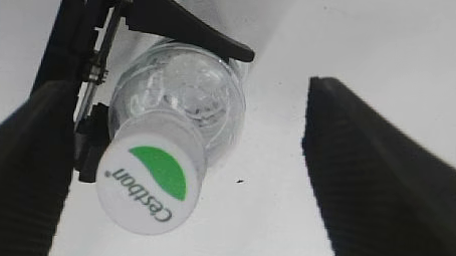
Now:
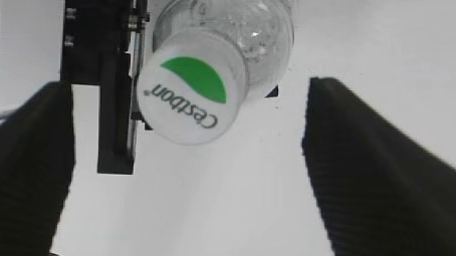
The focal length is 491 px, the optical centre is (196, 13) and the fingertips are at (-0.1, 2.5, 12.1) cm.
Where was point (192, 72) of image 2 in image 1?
[158, 164]
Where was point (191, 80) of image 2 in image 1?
[155, 172]
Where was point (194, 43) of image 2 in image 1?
[164, 134]
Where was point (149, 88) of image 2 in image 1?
[111, 170]
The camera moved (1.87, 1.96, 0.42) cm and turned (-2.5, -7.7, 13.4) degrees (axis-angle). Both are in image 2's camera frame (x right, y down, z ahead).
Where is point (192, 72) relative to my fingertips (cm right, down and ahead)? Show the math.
Same point in image 1: (158, 164)
Lens distortion: small
Corrected for the turn = (158, 164) rotated by (2.5, 7.7, -13.4) degrees = (257, 138)
Shift in y = 138 − 72 = 66 px
Pixels from centre = 138 − 13 = 125 px
Depth = (focal length × move down − pixels from centre × move ahead) / shift = (491 × 1.96 − 125 × 0.42) / 66 = (962.36 − 52.5) / 66 = 909.86 / 66 = 13.8 cm
Right of the camera = (x − centre x) × depth / focal length = (192 − 196) × 13.8 / 491 = -0.1 cm
Down from the camera = (y − centre y) × depth / focal length = (72 − 13) × 13.8 / 491 = 1.7 cm
From the fingertips = (right, down, depth) − fingertips = (-0.1, 1.7, 13.8) − (-0.1, 2.5, 12.1) = (0.0, -0.8, 1.7) cm
Between the fingers? no
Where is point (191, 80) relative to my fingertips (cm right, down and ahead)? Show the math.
Same point in image 1: (155, 172)
Lens distortion: small
Corrected for the turn = (155, 172) rotated by (2.5, 7.7, -13.4) degrees = (256, 147)
Shift in y = 147 − 80 = 67 px
Pixels from centre = 147 − 13 = 134 px
Depth = (focal length × move down − pixels from centre × move ahead) / shift = (491 × 1.96 − 134 × 0.42) / 67 = (962.36 − 56.28) / 67 = 906.08 / 67 = 13.5 cm
Right of the camera = (x − centre x) × depth / focal length = (191 − 196) × 13.5 / 491 = -0.1 cm
Down from the camera = (y − centre y) × depth / focal length = (80 − 13) × 13.5 / 491 = 1.8 cm
From the fingertips = (right, down, depth) − fingertips = (-0.1, 1.8, 13.5) − (-0.1, 2.5, 12.1) = (0.0, -0.7, 1.4) cm
Between the fingers? no
